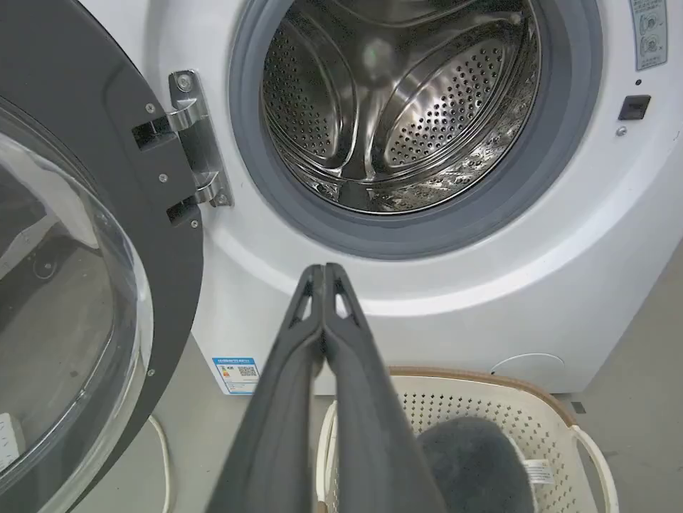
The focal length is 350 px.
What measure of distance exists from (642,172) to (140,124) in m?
0.468

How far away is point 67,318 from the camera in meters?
0.281

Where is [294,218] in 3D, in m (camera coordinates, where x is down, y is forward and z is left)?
(-0.044, 0.402, 0.056)

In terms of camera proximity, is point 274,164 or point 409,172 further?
point 409,172

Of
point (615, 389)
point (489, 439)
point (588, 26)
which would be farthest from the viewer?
point (615, 389)

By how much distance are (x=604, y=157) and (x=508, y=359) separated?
0.995ft

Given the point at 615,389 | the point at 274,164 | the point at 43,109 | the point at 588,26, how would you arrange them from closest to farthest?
the point at 43,109, the point at 588,26, the point at 274,164, the point at 615,389

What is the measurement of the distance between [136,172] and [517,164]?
1.255 feet

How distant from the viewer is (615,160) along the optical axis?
13.83 inches

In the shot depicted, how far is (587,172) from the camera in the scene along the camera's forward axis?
361mm

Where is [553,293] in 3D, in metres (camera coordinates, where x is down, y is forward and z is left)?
(0.045, 0.437, -0.258)

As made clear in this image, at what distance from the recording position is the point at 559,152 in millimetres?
347

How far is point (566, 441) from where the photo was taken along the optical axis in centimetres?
42.7

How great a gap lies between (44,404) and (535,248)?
521 mm

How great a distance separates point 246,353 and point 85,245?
0.326 m

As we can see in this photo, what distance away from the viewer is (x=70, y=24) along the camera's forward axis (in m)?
0.206

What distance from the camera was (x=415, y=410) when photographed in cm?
53.6

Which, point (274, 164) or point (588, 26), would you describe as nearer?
point (588, 26)

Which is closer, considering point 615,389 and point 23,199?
point 23,199

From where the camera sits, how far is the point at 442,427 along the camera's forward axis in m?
0.481

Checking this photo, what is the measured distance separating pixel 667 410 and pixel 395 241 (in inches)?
22.13

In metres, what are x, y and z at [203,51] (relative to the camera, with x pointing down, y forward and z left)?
(-0.183, 0.297, 0.123)

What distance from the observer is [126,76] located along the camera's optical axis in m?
0.245
